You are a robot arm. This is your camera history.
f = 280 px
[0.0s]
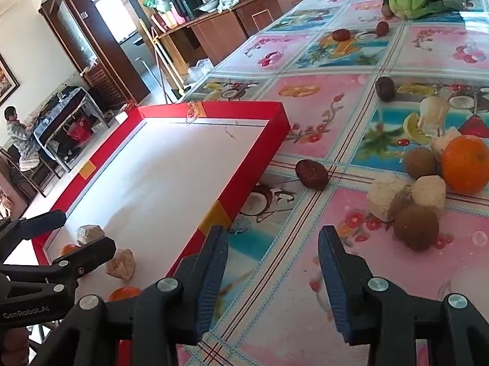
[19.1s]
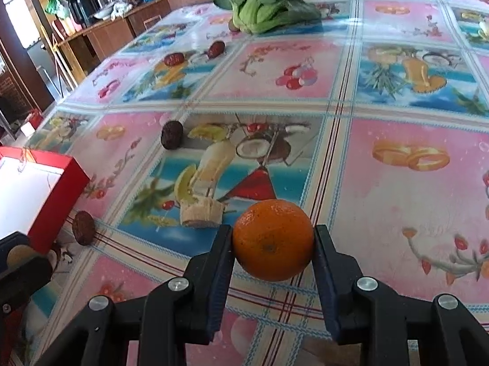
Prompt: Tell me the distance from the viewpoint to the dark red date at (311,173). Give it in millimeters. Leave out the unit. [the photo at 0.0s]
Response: 190

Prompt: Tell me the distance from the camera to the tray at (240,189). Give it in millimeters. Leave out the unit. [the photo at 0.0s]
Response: 204

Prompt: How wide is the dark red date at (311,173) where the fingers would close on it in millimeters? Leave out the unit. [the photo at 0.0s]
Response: 27

